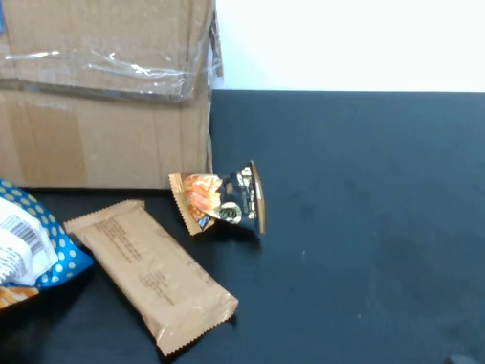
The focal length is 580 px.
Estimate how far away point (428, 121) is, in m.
0.620
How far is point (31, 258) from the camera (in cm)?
38.4
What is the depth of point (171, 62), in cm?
40.4
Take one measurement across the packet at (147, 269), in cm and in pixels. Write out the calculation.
True size ~ 5.6 cm
Endpoints: (121, 290), (179, 245)
Apparent size = sqrt((179 - 121)**2 + (290 - 245)**2) = 73 px
